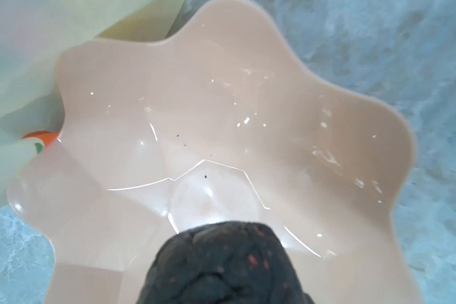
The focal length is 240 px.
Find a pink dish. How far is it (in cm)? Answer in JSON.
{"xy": [273, 104], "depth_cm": 16.3}
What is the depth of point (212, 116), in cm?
18.4
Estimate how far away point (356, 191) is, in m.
0.148
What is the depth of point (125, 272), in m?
0.199
